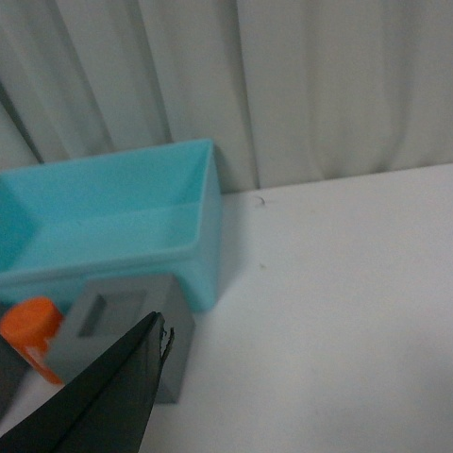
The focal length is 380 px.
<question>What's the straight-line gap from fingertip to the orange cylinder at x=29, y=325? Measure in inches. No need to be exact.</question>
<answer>13 inches</answer>
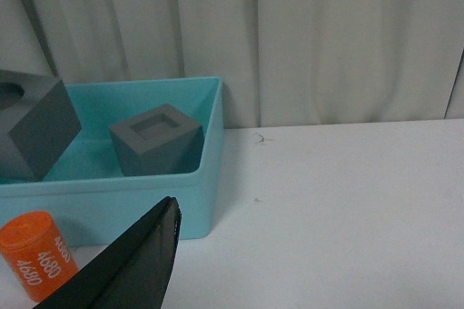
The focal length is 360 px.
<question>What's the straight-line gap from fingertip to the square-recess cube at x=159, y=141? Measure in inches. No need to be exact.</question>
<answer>15 inches</answer>
